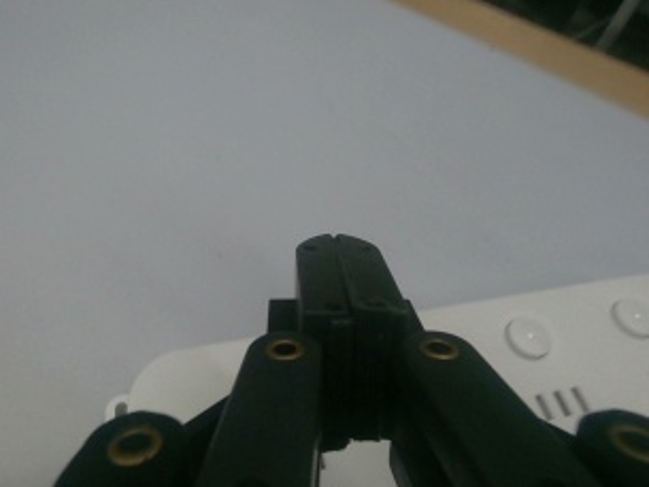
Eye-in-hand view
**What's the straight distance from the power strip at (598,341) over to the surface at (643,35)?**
~69.8 inches

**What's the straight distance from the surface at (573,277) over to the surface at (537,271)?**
~0.7 inches

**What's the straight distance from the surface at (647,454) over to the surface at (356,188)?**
~7.6 inches

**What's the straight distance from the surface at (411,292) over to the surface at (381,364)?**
~5.2 inches

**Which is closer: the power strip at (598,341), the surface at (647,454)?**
the surface at (647,454)

